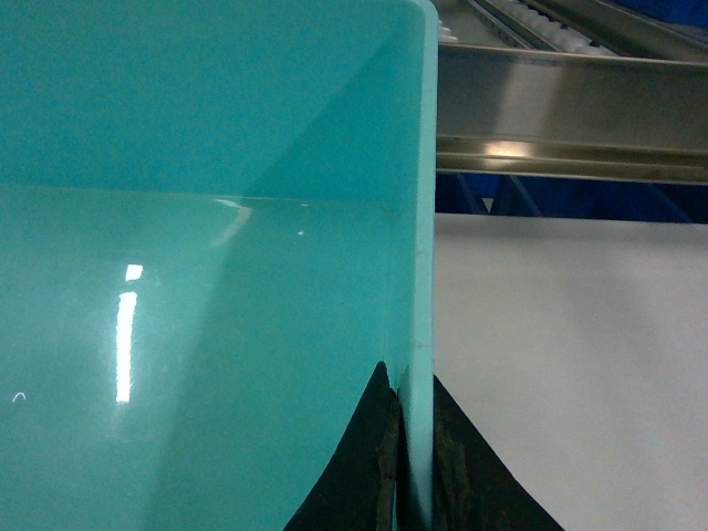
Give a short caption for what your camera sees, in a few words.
Gripper at a turquoise bin's edge
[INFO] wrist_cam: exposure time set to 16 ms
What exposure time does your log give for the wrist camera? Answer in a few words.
16 ms
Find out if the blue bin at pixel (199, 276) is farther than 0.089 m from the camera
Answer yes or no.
yes
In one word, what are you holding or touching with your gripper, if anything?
Bin
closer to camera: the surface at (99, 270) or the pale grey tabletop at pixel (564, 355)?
surface at (99, 270)
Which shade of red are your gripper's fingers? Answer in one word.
Black
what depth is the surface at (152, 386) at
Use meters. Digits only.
0.175
